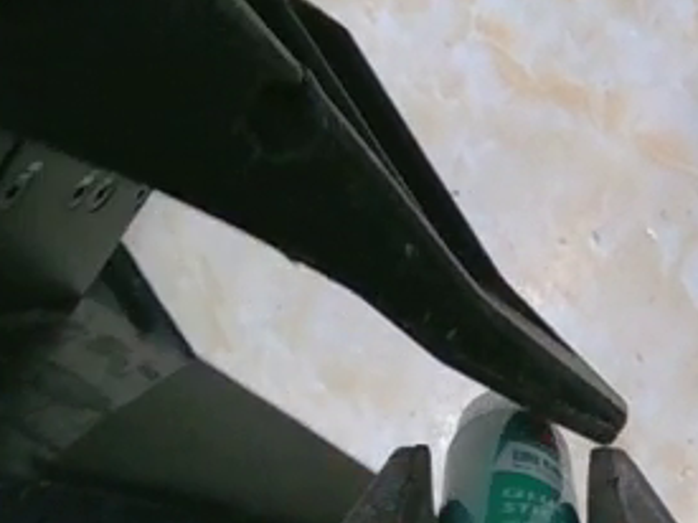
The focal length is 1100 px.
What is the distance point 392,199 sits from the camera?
127mm

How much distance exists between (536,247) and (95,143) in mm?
235

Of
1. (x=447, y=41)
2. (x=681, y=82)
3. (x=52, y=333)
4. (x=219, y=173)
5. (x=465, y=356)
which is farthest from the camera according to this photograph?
(x=447, y=41)

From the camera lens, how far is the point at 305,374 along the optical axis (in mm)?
451

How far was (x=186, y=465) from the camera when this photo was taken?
0.146 meters

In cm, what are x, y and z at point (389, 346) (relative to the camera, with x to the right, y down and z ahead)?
(1.6, 3.1, 39.7)

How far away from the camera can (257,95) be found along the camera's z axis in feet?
0.370

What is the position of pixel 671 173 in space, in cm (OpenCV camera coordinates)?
(8.3, -2.3, 27.7)

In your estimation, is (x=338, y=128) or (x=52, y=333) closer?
(x=338, y=128)

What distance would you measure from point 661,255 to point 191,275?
26.8 cm

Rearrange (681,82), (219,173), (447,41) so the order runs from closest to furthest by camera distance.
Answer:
(219,173), (681,82), (447,41)

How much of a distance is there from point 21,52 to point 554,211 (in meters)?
0.239

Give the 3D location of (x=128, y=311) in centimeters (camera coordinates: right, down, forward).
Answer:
(-10.6, 2.5, 56.9)

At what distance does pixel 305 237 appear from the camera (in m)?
0.123

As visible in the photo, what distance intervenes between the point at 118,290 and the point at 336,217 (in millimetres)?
457

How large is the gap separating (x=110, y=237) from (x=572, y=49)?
162 mm

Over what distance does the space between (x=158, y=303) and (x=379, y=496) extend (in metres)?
0.418

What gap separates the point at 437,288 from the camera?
0.134 metres

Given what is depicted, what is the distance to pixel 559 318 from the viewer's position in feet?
1.059

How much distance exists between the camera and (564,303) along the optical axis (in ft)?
1.049

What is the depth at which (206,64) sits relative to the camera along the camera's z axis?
0.106m

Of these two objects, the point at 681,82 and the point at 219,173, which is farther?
the point at 681,82

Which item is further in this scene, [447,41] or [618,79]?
[447,41]
